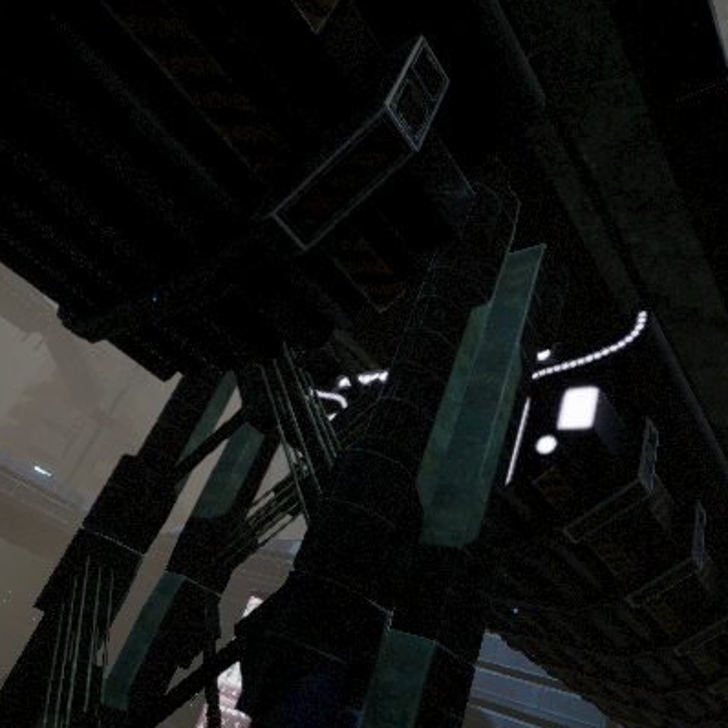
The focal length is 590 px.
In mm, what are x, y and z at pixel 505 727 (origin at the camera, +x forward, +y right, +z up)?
(14362, 3533, -9207)

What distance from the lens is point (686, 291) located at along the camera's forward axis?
181 inches

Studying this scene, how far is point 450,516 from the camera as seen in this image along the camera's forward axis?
3481 millimetres

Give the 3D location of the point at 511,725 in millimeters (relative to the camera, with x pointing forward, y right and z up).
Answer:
(14319, 3657, -9127)

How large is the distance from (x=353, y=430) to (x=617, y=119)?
285 cm

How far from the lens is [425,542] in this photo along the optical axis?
11.4 ft

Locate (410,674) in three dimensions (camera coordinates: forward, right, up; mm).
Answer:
(3004, 239, -1650)

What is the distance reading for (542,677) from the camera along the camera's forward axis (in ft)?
48.0

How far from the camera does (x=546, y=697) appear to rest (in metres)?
14.3

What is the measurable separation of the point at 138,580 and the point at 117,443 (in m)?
25.3

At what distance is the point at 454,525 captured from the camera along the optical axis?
11.2 feet

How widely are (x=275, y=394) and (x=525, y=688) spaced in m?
14.1

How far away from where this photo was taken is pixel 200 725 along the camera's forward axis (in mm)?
19659

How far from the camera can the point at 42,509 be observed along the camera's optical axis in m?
32.2

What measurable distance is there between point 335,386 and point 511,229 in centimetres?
268

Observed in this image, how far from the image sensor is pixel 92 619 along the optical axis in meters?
3.84

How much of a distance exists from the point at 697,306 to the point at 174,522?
5397 centimetres

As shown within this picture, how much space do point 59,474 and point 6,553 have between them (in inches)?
266
